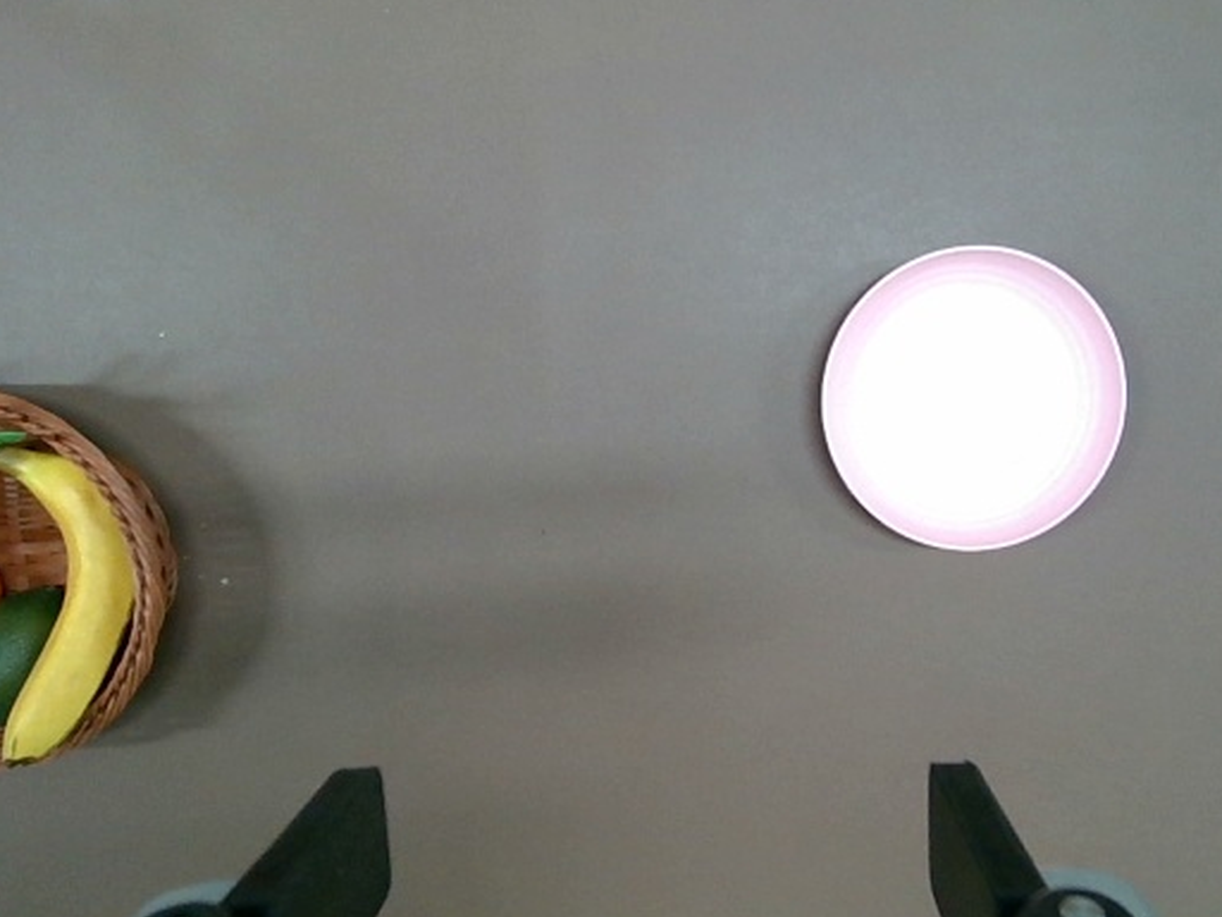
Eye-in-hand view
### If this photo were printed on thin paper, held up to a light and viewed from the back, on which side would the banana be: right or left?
right

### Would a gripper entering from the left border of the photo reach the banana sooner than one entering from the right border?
yes

